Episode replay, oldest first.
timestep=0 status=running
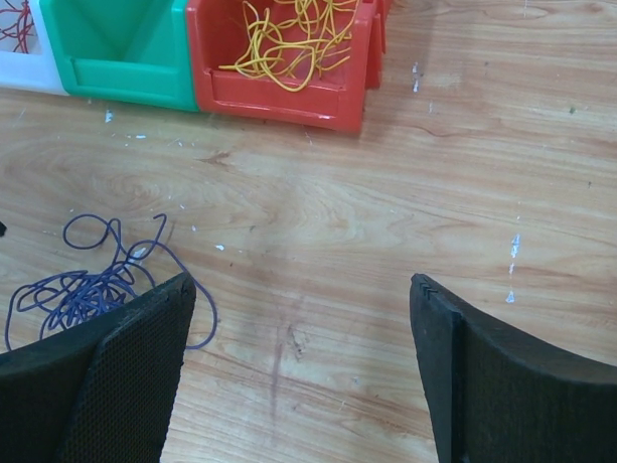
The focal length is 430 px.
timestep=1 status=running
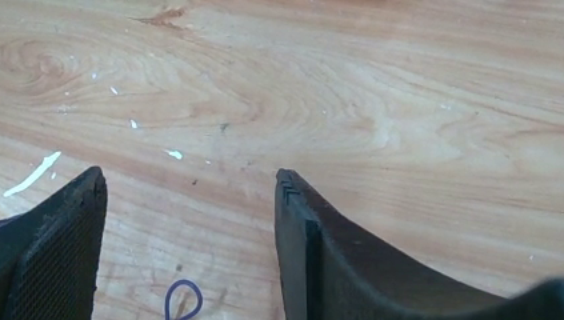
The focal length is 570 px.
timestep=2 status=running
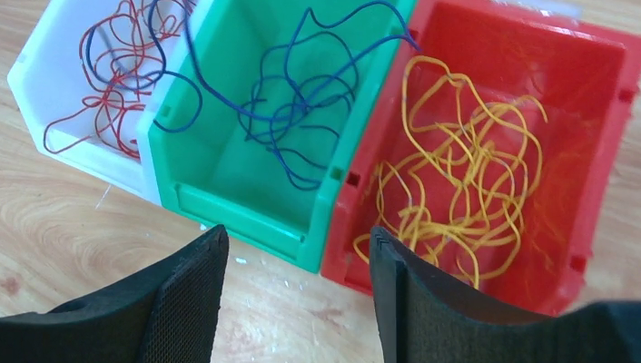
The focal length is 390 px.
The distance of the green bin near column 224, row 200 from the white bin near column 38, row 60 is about 6.5 in.
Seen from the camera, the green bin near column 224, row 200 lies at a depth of 9.9 in.
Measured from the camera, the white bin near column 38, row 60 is 10.5 in away.
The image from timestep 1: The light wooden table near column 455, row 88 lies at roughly 10.1 in from the camera.
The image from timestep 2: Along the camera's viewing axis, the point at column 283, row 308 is 10.8 in out.
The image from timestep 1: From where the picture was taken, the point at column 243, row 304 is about 9.6 in away.
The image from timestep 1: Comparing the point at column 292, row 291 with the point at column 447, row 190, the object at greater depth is the point at column 447, row 190.
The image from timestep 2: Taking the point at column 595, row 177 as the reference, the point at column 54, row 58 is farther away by 3.4 in.
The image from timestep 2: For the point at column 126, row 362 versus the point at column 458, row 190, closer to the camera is the point at column 126, row 362.
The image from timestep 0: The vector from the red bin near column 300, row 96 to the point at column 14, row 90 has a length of 11.8 in.
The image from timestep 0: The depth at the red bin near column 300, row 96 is 11.0 in.
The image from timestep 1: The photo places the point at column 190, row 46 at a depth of 10.8 in.
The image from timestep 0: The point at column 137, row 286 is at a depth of 12.0 in.
